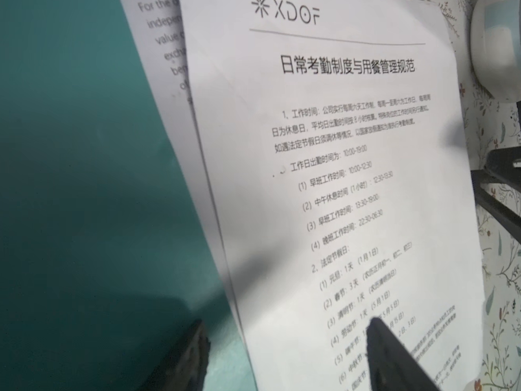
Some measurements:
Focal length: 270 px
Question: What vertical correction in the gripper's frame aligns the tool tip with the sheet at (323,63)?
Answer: Up: 7.7 centimetres.

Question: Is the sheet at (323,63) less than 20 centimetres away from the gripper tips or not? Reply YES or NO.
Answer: YES.

